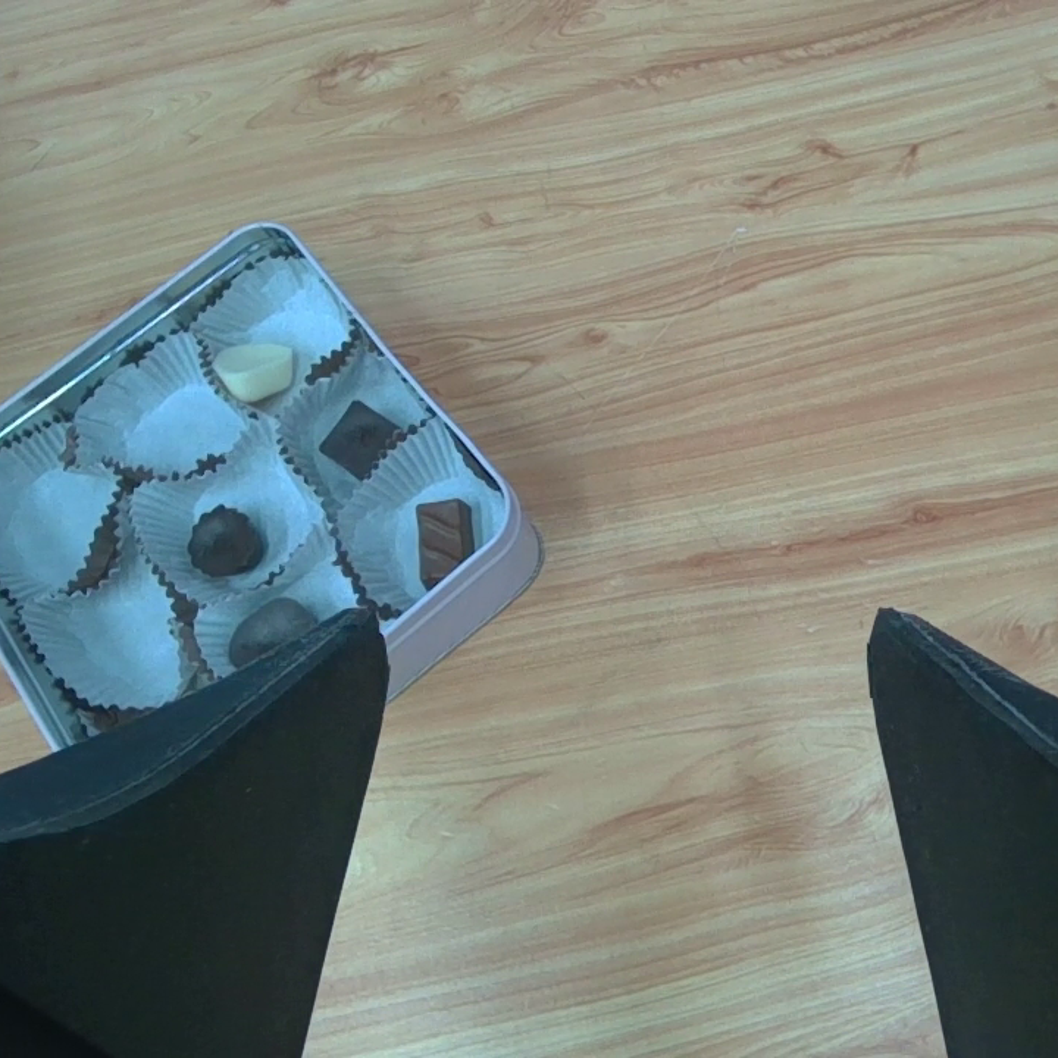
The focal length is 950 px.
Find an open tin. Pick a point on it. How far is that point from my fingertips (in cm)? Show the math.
Where the fingertips would meet: at (622, 635), depth ≈ 14.9 cm
Open tin: at (506, 578), depth ≈ 36.4 cm
Forward = object depth - fingertip depth = 36.4 - 14.9 = 21.5 cm
Right of the fingertips ≈ -4.6 cm
Down from the fingertips ≈ 0.3 cm
Total distance = √(forward² + right² + down²) = √(21.5² + (-4.6)² + 0.3²) = 22.0 cm
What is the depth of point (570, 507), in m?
0.398
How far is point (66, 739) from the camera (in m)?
0.338
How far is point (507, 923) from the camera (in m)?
0.349
